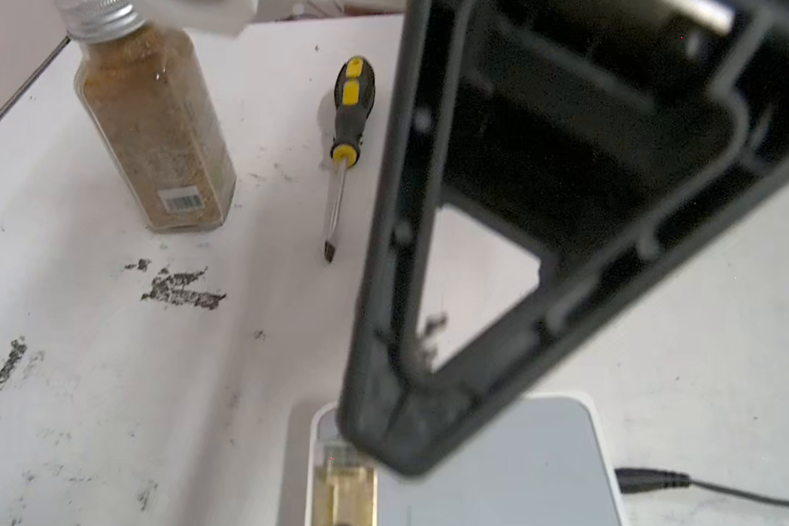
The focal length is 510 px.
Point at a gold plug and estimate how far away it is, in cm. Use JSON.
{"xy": [342, 504], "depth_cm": 9.2}
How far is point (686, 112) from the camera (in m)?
0.068
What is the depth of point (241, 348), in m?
0.246
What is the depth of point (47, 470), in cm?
22.3
